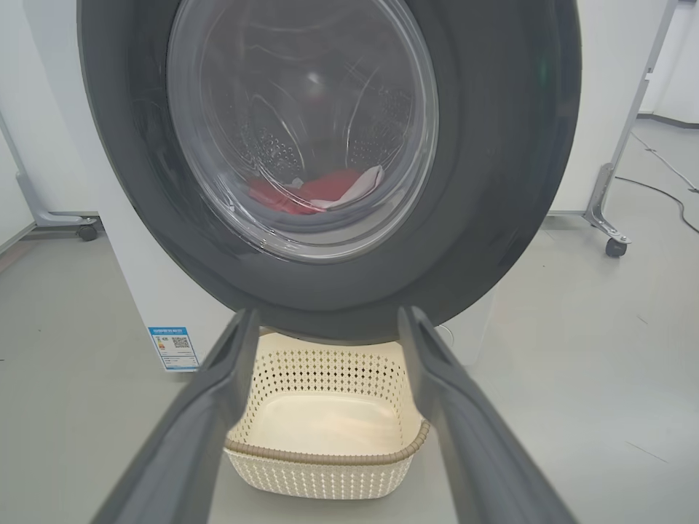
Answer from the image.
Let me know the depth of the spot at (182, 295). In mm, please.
It's about 518 mm away.

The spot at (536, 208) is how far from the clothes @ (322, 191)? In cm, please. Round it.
roughly 30 cm

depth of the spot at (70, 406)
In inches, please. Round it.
Roughly 22 in.

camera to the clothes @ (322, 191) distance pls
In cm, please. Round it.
Maybe 51 cm.

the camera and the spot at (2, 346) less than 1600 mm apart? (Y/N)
Y

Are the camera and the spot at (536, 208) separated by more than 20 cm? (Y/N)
Y

